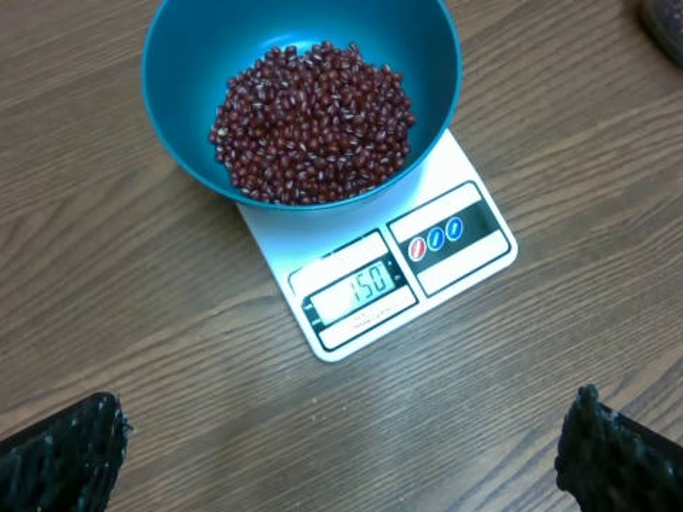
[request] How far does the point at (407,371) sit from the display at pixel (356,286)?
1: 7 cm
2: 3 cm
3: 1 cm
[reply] 1
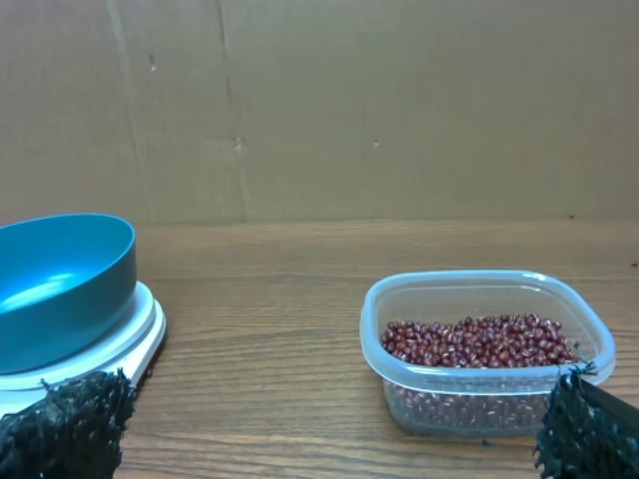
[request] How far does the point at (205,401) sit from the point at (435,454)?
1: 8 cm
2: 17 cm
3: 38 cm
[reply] 2
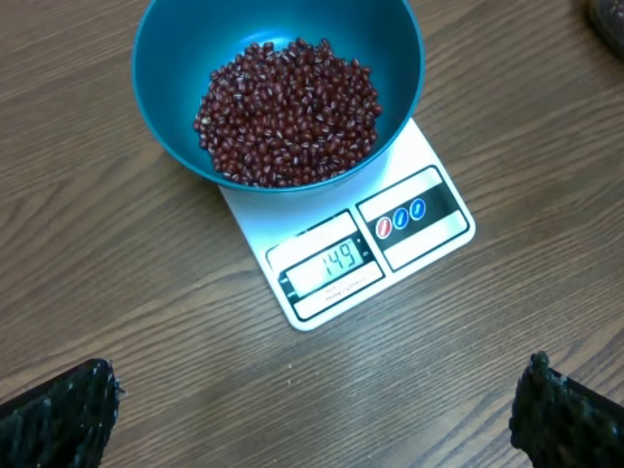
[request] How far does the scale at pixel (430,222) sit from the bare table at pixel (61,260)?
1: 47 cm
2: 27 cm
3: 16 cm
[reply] 2
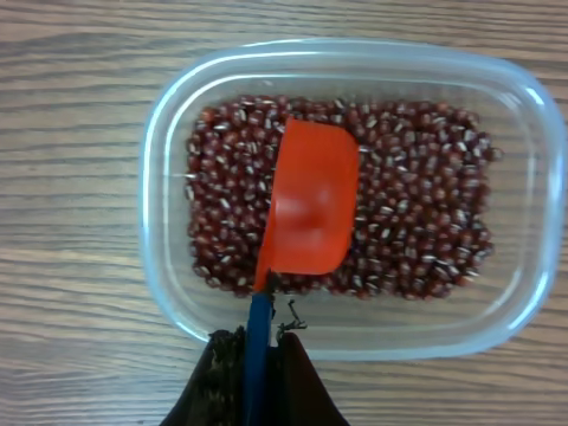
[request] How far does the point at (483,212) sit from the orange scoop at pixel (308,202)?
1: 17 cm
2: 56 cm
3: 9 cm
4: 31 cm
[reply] 3
